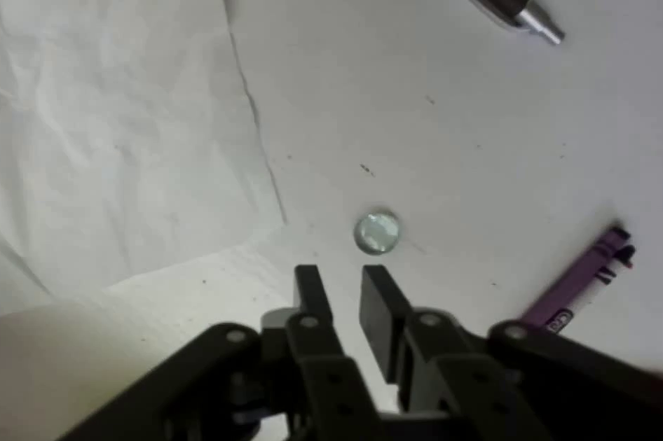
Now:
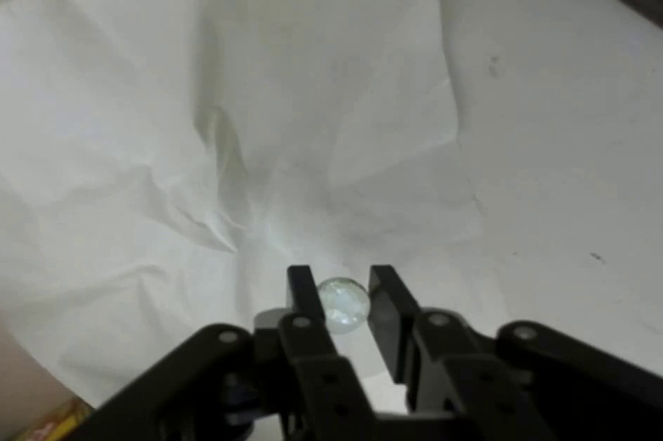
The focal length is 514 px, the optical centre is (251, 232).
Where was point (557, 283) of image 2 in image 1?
[329, 192]
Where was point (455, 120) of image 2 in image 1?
[226, 7]
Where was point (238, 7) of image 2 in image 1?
out of view
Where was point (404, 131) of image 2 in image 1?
[176, 13]
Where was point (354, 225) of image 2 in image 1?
[128, 108]
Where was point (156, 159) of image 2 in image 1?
out of view
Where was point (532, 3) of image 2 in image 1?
out of view
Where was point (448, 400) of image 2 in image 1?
on the gripper
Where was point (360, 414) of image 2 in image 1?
on the gripper
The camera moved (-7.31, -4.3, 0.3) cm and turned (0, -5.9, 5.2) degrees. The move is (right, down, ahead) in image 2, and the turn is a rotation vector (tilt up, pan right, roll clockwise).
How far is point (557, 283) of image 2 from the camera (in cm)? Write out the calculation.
Same point in image 1: (329, 192)
Lens distortion: small
Without the rotation = (329, 192) rotated by (0, 5.9, -5.2) degrees = (380, 182)
Parallax in x = 380 - 557 = -177 px
Pixels from centre = 380 - 251 = 129 px
Depth = (focal length * move right - pixels from centre * move ahead) / parallax = (514 * (-7.31) - 129 * 0.3) / (-177) = (-3757.34 - 38.7) / (-177) = -3796.04 / (-177) = 21.4 cm
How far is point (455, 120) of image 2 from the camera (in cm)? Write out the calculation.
Same point in image 1: (226, 7)
Lens distortion: small
Without the rotation = (226, 7) rotated by (0, 5.9, -5.2) degrees = (259, 8)
Parallax in x = 259 - 455 = -196 px
Pixels from centre = 259 - 251 = 8 px
Depth = (focal length * move right - pixels from centre * move ahead) / parallax = (514 * (-7.31) - 8 * 0.3) / (-196) = (-3757.34 - 2.4) / (-196) = -3759.74 / (-196) = 19.2 cm
